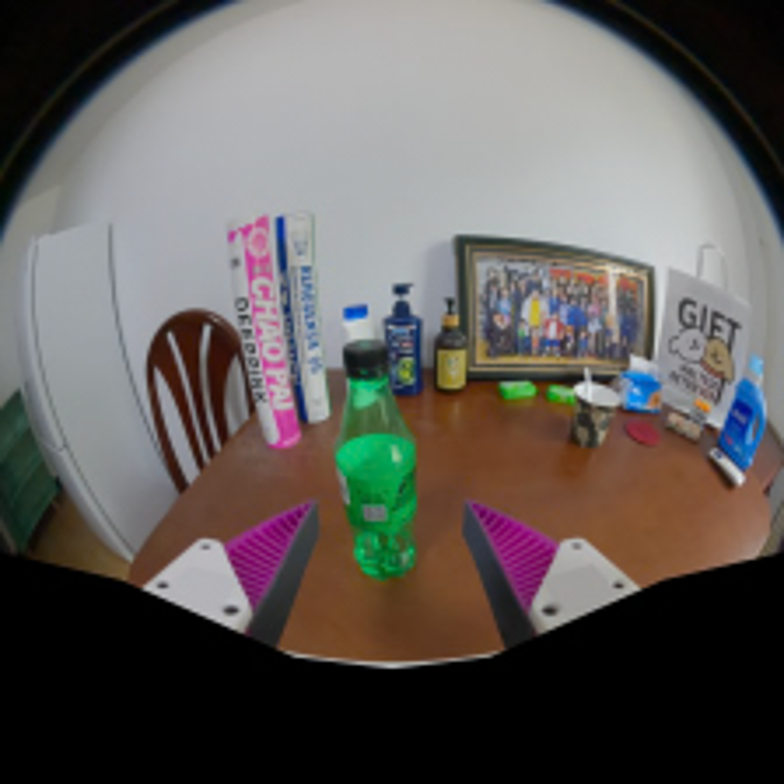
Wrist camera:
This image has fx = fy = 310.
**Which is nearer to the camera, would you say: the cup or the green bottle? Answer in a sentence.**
Checking the cup against the green bottle, the one with less depth is the green bottle.

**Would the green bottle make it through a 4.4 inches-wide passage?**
yep

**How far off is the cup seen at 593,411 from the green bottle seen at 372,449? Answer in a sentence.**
Taking depth into account, the green bottle seen at 372,449 and the cup seen at 593,411 are 16.1 inches apart.

